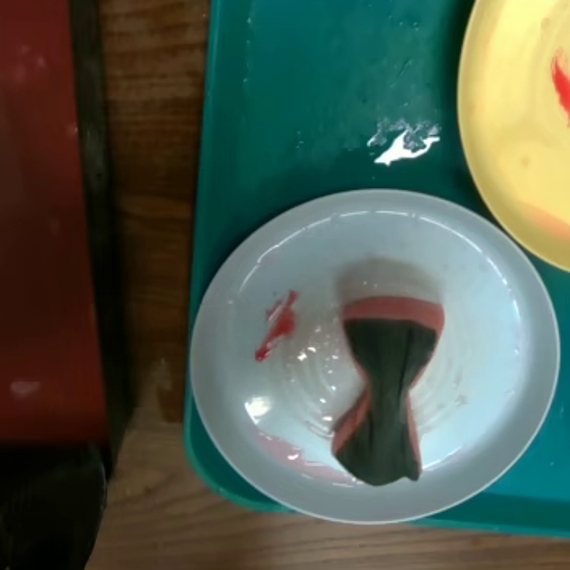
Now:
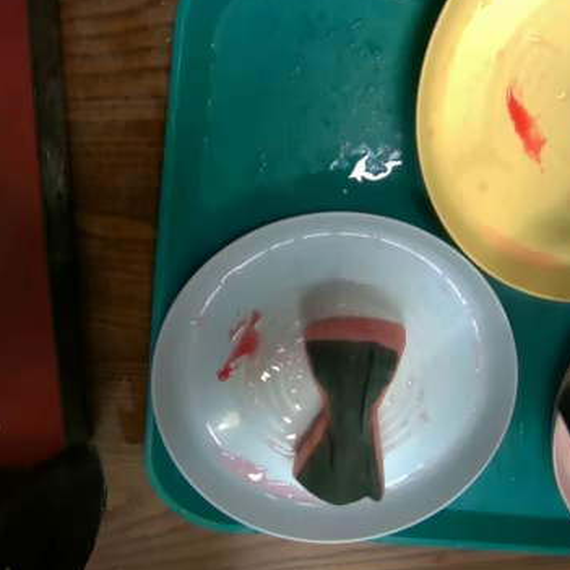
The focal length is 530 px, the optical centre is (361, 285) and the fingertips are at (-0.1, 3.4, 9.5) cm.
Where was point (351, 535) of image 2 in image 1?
[387, 516]
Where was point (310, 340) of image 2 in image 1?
[348, 320]
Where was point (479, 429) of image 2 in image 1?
[519, 412]
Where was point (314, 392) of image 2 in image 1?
[352, 372]
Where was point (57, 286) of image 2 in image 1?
[98, 266]
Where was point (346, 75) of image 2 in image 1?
[384, 48]
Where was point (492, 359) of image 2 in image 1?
[533, 341]
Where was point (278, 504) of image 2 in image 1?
[314, 484]
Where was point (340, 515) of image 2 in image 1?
[376, 496]
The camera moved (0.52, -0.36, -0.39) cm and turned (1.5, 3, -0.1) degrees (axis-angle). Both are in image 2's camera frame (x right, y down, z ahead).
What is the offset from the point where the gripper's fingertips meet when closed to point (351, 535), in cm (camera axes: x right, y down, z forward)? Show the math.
Same point in image 1: (387, 516)
Lens distortion: small
Without the rotation = (387, 516) rotated by (-1.5, -3, 0.1) degrees = (359, 532)
Parallax in x = 359 − 351 = 8 px, too small to triangulate
Depth by eye ≈ 29.7 cm
Right of the camera = (x − centre x) × depth ÷ focal length = (351 − 361) × 29.7 ÷ 530 = -0.6 cm
Down from the camera = (y − centre y) × depth ÷ focal length = (535 − 285) × 29.7 ÷ 530 = 14.0 cm
Offset = (right, down, depth) − fingertips = (-0.6, 14.0, 29.7) − (-0.1, 3.4, 9.5) = (-0.5, 10.6, 20.2) cm
Is that point where the fingertips would close? no
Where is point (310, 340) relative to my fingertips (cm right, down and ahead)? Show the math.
Same point in image 1: (348, 320)
Lens distortion: small
Without the rotation = (348, 320) rotated by (-1.5, -3, 0.1) degrees = (320, 334)
Parallax in x = 320 − 310 = 10 px
Pixels from centre = 320 − 361 = -41 px
Depth = (focal length × move right − pixels from centre × move ahead) ÷ parallax = (530 × 0.52 − (-41) × (-0.39)) ÷ 10 = (275.6 − 15.99) ÷ 10 = 259.61 ÷ 10 = 26.0 cm
Right of the camera = (x − centre x) × depth ÷ focal length = (310 − 361) × 26.0 ÷ 530 = -2.5 cm
Down from the camera = (y − centre y) × depth ÷ focal length = (340 − 285) × 26.0 ÷ 530 = 2.7 cm
Offset = (right, down, depth) − fingertips = (-2.5, 2.7, 26.0) − (-0.1, 3.4, 9.5) = (-2.4, -0.7, 16.5) cm
Is that point where the fingertips would close? no
